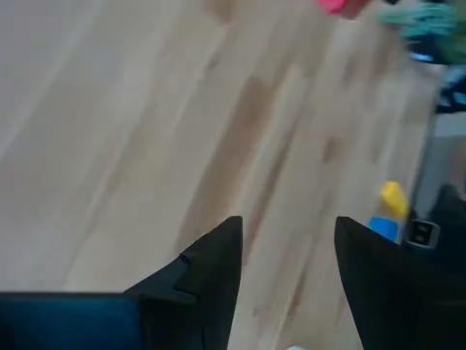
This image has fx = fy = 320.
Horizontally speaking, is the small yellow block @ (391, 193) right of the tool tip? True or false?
True
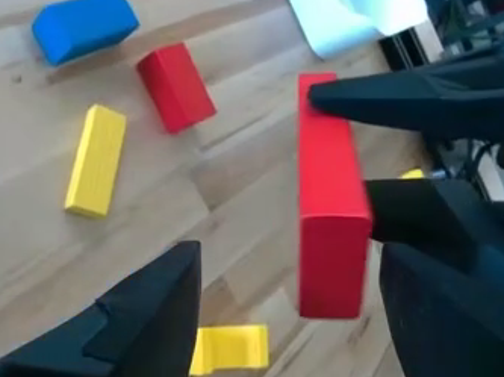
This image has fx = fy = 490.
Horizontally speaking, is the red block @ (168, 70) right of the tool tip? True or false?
False
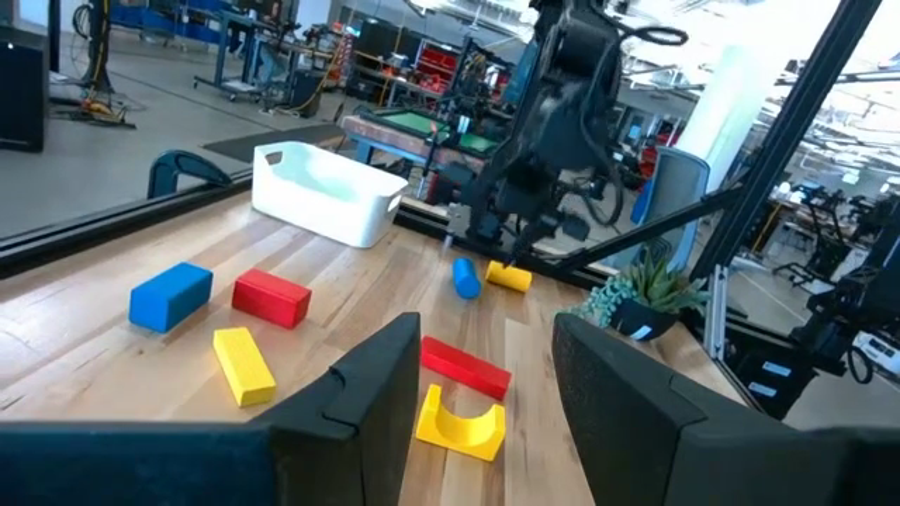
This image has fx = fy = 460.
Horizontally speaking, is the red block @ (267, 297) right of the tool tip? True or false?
False
